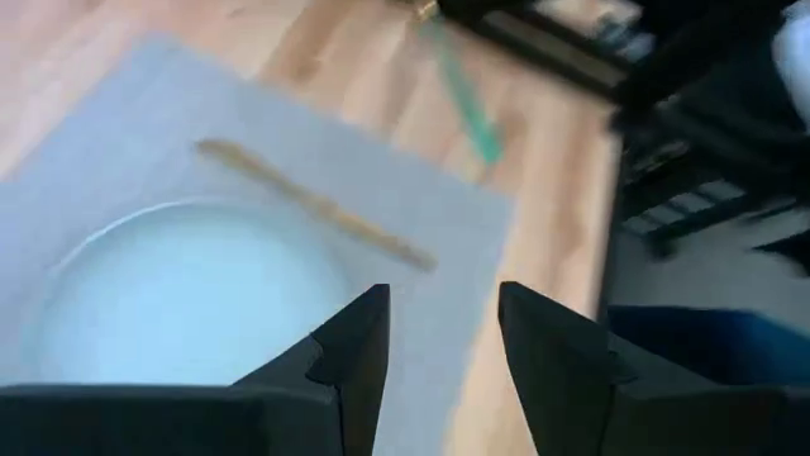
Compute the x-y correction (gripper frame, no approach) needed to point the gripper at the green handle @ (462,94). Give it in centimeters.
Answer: right: 4.4 centimeters, up: 4.5 centimeters
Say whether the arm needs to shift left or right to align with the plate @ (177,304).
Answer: left
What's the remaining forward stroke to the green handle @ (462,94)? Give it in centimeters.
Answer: about 34.6 centimeters
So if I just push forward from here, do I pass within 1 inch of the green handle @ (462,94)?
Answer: no
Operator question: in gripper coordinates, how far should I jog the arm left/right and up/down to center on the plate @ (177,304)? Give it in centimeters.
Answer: left: 16.9 centimeters, down: 8.7 centimeters
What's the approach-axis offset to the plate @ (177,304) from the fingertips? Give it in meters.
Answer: about 0.149 meters
